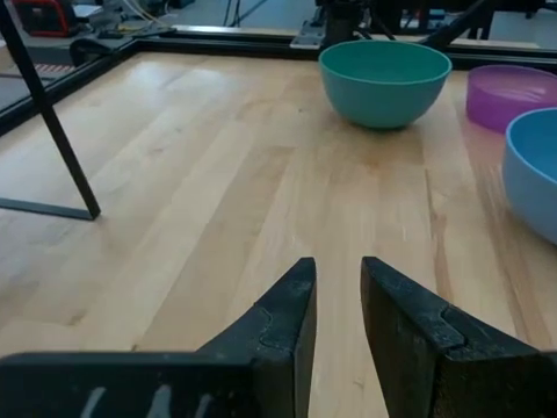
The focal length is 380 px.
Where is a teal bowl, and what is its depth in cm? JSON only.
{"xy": [380, 65], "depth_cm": 48.5}
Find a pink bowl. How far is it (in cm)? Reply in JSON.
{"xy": [512, 83], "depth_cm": 48.2}
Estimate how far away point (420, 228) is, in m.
0.31
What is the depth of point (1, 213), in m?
0.33
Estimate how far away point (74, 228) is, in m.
0.32
